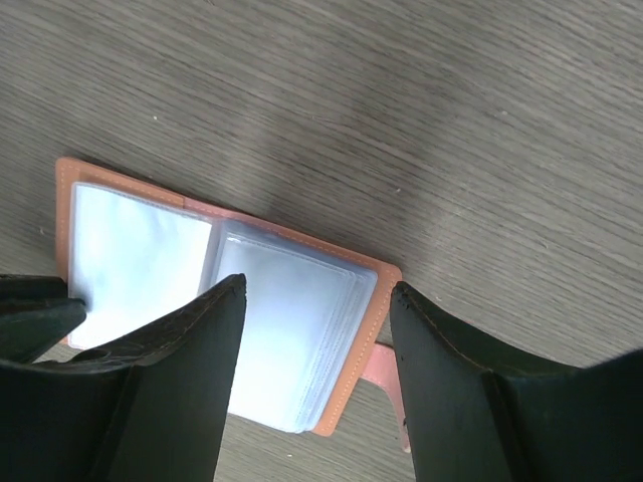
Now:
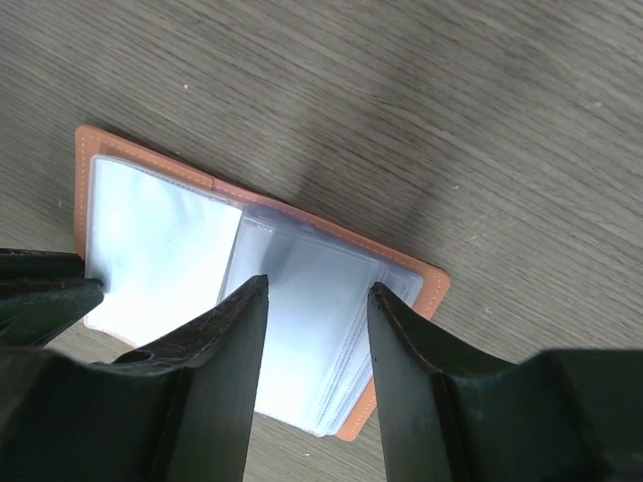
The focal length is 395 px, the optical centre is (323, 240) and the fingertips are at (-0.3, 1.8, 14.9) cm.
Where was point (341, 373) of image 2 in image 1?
[319, 372]
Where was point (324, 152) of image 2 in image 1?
[281, 167]
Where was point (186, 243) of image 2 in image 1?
[162, 258]
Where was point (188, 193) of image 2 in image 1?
[162, 211]
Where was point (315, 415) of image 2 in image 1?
[296, 415]
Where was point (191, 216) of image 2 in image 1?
[166, 233]
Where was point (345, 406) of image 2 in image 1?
[320, 401]
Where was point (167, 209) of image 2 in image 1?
[143, 227]
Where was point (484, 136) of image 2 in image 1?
[416, 144]
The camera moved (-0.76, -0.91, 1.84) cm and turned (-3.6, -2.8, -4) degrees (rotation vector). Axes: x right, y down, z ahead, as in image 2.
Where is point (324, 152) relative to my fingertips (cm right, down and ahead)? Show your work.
Match in image 1: (281, 167)
Lens distortion: small
Corrected for the turn = (281, 167) rotated by (3.6, 2.8, 4) degrees = (306, 139)
Parallax in x = 306 − 324 = -18 px
Pixels from centre = 306 − 323 = -17 px
Depth = (focal length × move right − pixels from centre × move ahead) / parallax = (395 × (-0.76) − (-17) × 1.84) / (-18) = (-300.2 − (-31.28)) / (-18) = -268.92 / (-18) = 14.9 cm
Right of the camera = (x − centre x) × depth / focal length = (324 − 323) × 14.9 / 395 = 0.0 cm
Down from the camera = (y − centre y) × depth / focal length = (152 − 240) × 14.9 / 395 = -3.3 cm
From the fingertips = (right, down, depth) − fingertips = (0.0, -3.3, 14.9) − (-0.3, 1.8, 14.9) = (0.3, -5.1, 0.0) cm
Is that point where the fingertips would close? no
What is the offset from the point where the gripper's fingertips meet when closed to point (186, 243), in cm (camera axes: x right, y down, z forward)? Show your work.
Match in image 1: (162, 258)
Lens distortion: small
Corrected for the turn = (162, 258) rotated by (3.6, 2.8, 4) degrees = (184, 223)
Parallax in y = 223 − 243 = -20 px
Pixels from centre = 223 − 240 = -17 px
Depth = (focal length × move down − pixels from centre × move ahead) / parallax = (395 × (-0.91) − (-17) × 1.84) / (-20) = (-359.45 − (-31.28)) / (-20) = -328.17 / (-20) = 16.4 cm
Right of the camera = (x − centre x) × depth / focal length = (186 − 323) × 16.4 / 395 = -5.7 cm
Down from the camera = (y − centre y) × depth / focal length = (243 − 240) × 16.4 / 395 = 0.1 cm
From the fingertips = (right, down, depth) − fingertips = (-5.7, 0.1, 16.4) − (-0.3, 1.8, 14.9) = (-5.4, -1.7, 1.5) cm
Is that point where the fingertips would close? no
